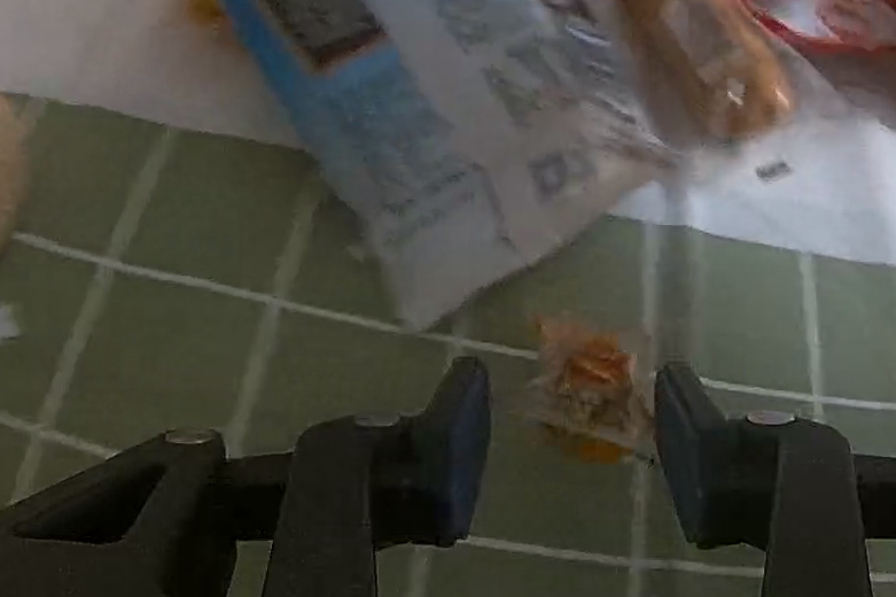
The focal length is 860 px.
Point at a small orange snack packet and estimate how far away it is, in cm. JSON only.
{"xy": [586, 388], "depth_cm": 20.2}
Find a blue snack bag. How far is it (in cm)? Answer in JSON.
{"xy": [391, 38], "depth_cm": 22.2}
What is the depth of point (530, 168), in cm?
22.6
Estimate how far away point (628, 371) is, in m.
0.208
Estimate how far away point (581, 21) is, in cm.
27.1
